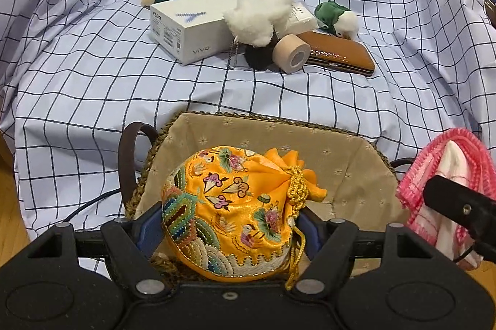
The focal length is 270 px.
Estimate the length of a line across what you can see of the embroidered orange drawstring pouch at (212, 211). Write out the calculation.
Actual size ≈ 6.4 cm
Endpoints: (162, 207), (297, 219)
Apparent size = √((297 − 162)² + (219 − 207)²) = 136 px
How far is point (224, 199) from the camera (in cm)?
11.7
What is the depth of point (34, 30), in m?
0.300
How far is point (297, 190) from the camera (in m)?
0.127
